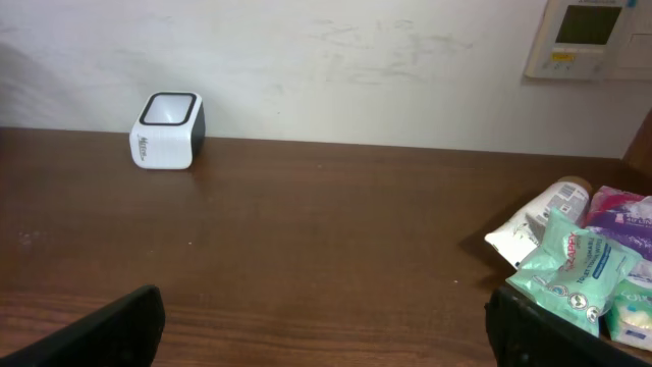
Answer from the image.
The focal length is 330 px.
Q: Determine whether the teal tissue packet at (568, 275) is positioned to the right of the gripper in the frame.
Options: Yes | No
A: Yes
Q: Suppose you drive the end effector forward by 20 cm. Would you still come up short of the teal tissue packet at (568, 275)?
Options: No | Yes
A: No
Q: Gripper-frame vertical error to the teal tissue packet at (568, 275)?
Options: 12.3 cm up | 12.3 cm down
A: 12.3 cm down
